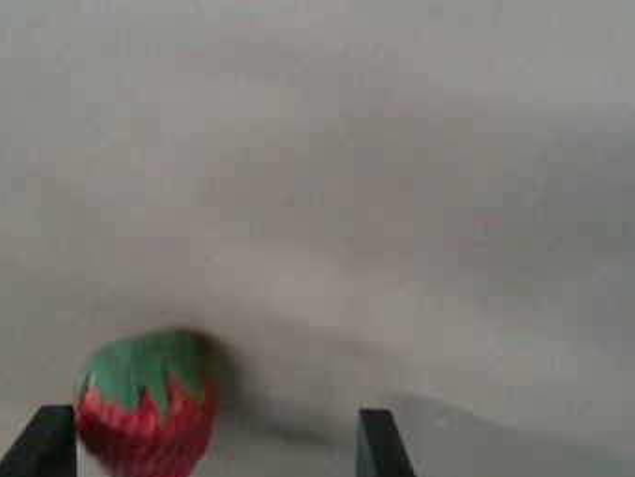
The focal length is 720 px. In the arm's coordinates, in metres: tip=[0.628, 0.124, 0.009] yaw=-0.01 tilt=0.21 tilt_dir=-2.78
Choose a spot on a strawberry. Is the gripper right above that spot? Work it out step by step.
Strawberry: pixel (146, 392)
Spot straight below the gripper: (232, 418)
Gap right in the image ≈ -0.011 m
Gap up in the image ≈ 0.019 m
Image right, in the arm's axes = (cos(yaw), sin(yaw)) = (cos(-0.01), sin(-0.01)) = (1.000, -0.010)
Image up, in the arm's axes = (-sin(yaw), cos(yaw)) = (0.010, 1.000)
Move = gap right × image right + gap up × image up = -0.011 × (1.000, -0.010) + 0.019 × (0.010, 1.000) = (-0.011, 0.019) m
New position = tip + move = (0.628, 0.124) + (-0.011, 0.019) = (0.617, 0.143) m
Length of the move = √((-0.011)² + 0.019²) = 0.022 m
Lined up (within 0.02 m)? 0.022 ≥ 0.02, so no
